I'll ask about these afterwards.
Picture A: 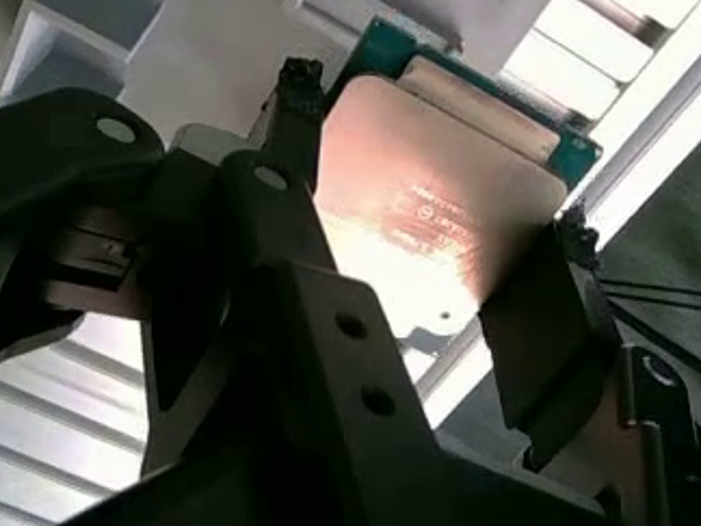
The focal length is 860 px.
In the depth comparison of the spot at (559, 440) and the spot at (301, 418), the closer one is the spot at (301, 418).
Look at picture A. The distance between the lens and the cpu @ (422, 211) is 0.14 m.
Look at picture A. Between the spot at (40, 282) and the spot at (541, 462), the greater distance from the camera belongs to the spot at (541, 462).
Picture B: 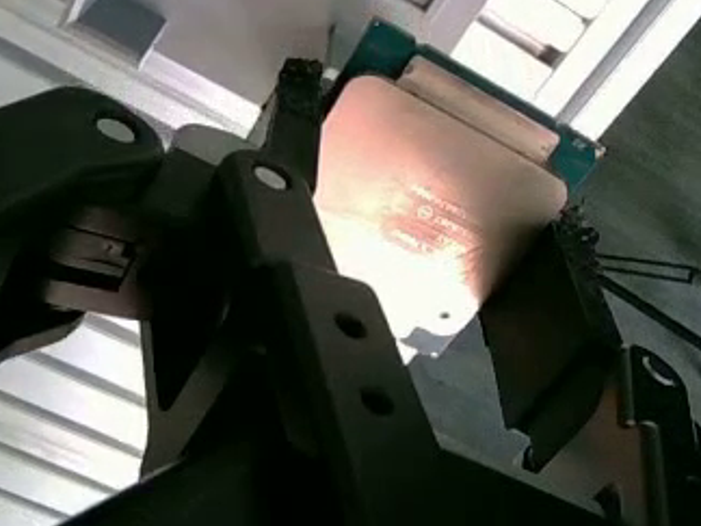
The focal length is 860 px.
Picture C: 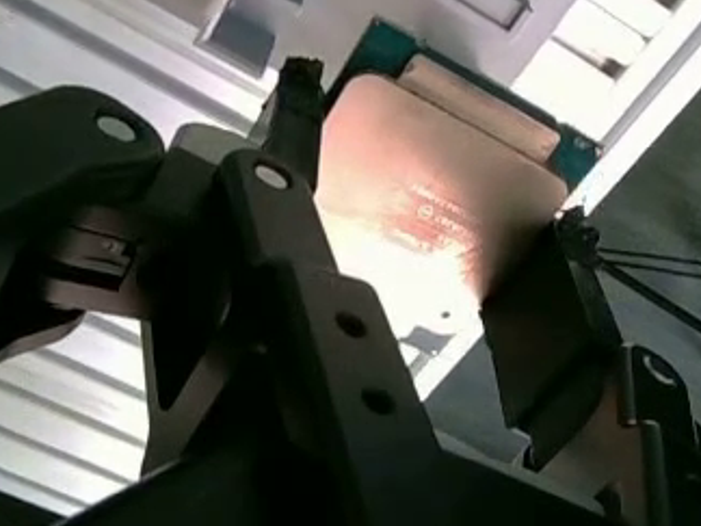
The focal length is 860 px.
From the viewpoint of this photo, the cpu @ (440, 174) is 0.14 m away.
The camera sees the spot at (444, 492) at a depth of 0.07 m.
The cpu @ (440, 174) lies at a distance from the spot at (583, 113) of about 0.30 m.
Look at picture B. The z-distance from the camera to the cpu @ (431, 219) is 0.15 m.
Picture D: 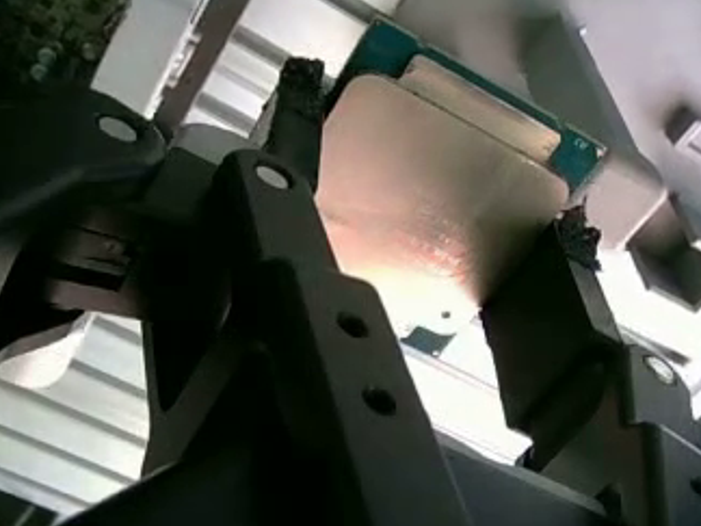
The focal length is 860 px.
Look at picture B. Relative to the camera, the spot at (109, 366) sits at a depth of 0.47 m.
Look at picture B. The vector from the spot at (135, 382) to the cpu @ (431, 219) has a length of 0.36 m.
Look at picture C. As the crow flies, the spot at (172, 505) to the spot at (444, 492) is 0.02 m.
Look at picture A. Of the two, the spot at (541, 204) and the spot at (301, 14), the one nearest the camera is the spot at (541, 204).
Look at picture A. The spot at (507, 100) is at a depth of 0.14 m.
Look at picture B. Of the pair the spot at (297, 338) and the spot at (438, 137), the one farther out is the spot at (438, 137).
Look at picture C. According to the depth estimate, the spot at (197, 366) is 0.10 m from the camera.
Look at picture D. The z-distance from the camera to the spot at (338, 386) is 0.08 m.
